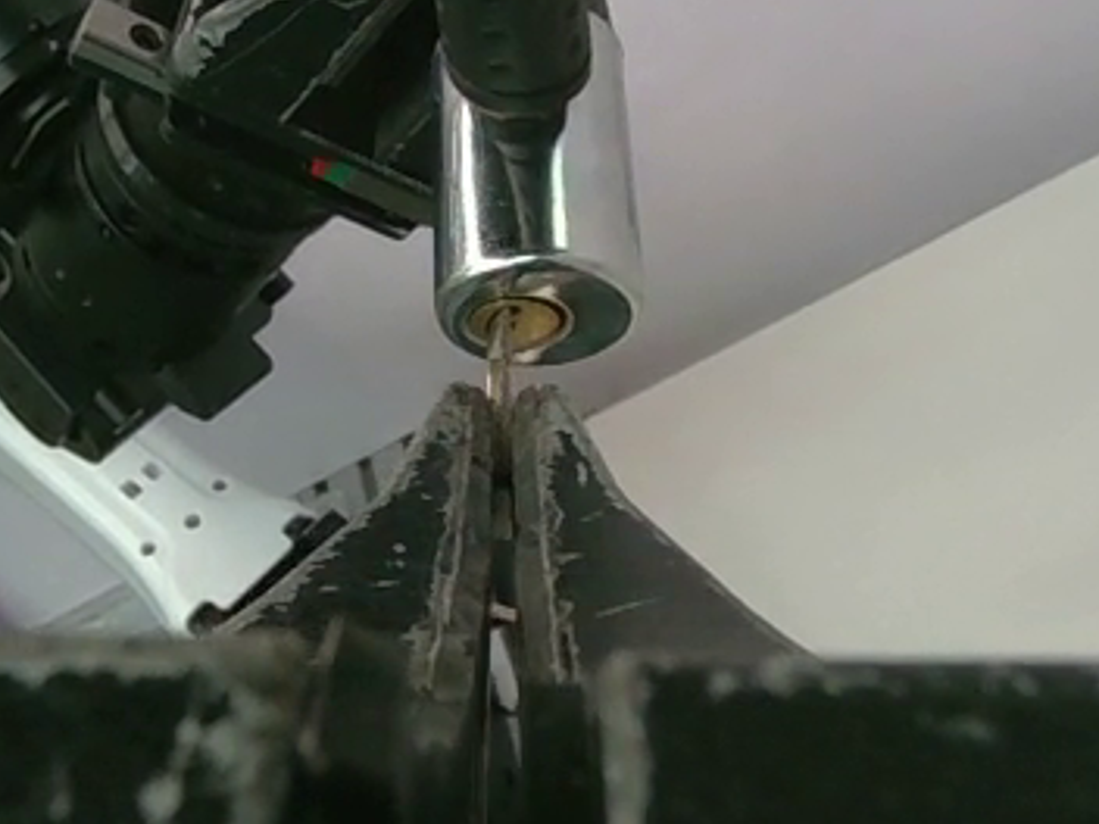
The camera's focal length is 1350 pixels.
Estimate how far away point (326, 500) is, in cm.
78.9
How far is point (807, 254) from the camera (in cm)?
81.8
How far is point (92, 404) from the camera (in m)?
0.337
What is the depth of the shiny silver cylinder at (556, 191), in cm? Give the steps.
Physical size ≈ 2.2 cm
Endpoints: (442, 202), (631, 185)
Size in the image = sqrt((631 - 442)^2 + (202 - 185)^2) = 190 px
Distance = focal length * physical size / size in the image = 1350 * 2.2 / 190 = 15.6 cm
